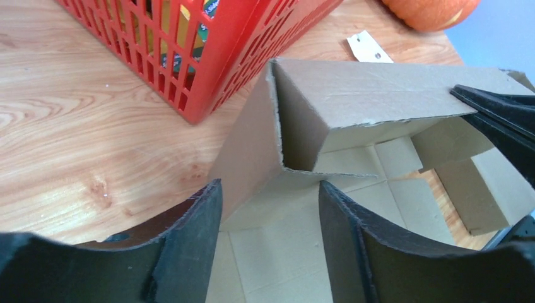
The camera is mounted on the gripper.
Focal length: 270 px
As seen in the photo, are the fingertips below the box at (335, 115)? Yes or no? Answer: Yes.
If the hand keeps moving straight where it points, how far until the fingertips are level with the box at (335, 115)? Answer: 1.7 centimeters.
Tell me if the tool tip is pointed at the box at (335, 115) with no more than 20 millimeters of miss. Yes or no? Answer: no
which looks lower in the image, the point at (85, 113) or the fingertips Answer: The fingertips.
